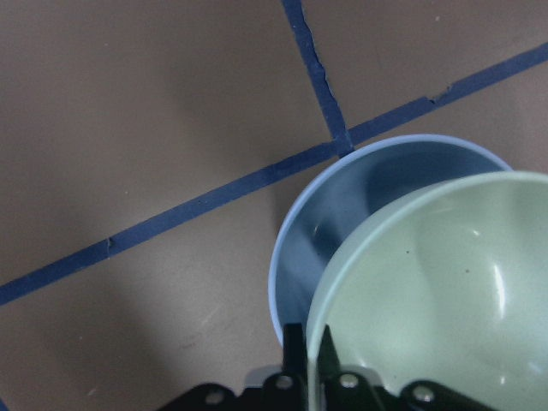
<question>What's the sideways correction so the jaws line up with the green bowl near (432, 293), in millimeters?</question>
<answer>Just about 60 millimeters to the right.</answer>
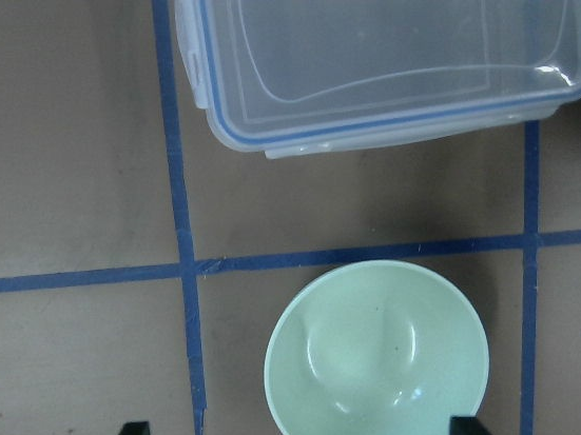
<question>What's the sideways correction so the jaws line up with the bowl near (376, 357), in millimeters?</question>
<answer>Just about 70 millimeters to the right.</answer>
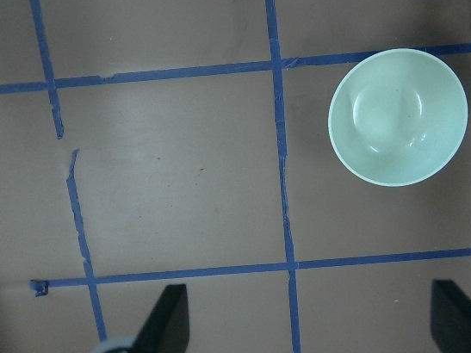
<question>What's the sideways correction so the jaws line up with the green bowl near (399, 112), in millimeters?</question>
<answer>Just about 121 millimeters to the right.</answer>
